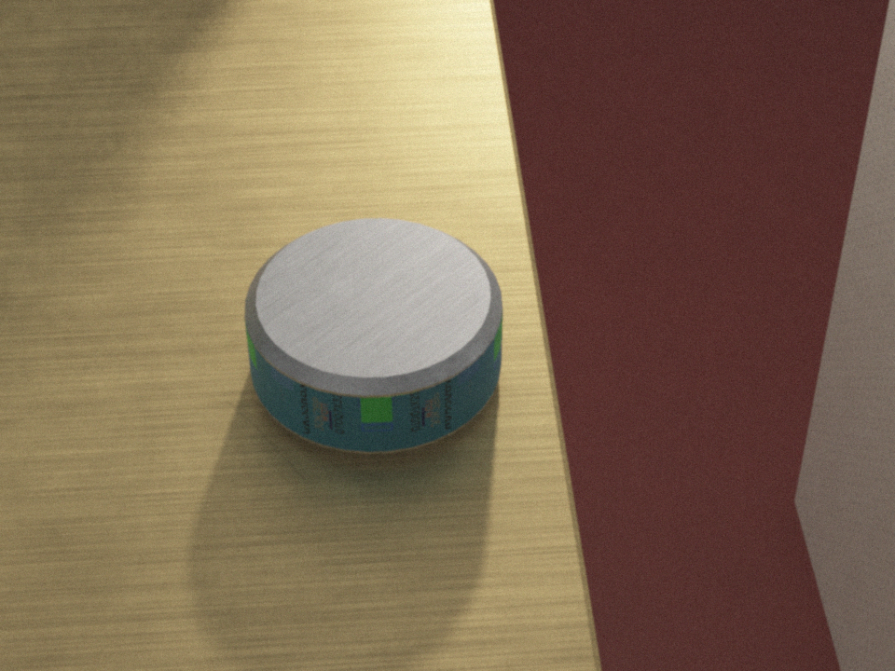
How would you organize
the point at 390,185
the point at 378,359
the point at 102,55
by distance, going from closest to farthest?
the point at 378,359 < the point at 390,185 < the point at 102,55

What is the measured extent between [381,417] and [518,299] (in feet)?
0.303

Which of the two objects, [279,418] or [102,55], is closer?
[279,418]

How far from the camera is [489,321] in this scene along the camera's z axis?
0.608 m

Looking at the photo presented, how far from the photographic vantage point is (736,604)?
159.9cm

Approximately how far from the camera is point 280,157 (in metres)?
0.723

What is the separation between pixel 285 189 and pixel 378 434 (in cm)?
14.5

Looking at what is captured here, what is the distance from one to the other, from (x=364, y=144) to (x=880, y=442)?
0.771m

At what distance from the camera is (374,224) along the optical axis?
2.101ft

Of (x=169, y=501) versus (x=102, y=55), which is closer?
(x=169, y=501)

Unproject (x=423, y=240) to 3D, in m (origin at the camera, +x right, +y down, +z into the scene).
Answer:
(-0.008, -0.032, 0.634)

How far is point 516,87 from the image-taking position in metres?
2.131

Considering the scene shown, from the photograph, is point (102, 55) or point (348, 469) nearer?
point (348, 469)

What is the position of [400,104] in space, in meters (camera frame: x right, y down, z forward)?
(-0.019, -0.092, 0.747)

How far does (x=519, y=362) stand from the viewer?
0.642 m

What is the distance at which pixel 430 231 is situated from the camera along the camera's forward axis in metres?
0.638

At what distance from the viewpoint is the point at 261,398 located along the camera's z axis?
619 mm

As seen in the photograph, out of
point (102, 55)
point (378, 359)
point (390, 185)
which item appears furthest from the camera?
point (102, 55)

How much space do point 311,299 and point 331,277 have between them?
0.012 m

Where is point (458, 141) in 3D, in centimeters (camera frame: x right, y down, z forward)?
(0.4, -7.6, 73.0)

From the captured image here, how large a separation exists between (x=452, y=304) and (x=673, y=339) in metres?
1.241

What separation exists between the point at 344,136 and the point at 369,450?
0.172 meters

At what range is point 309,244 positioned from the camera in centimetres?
63.3
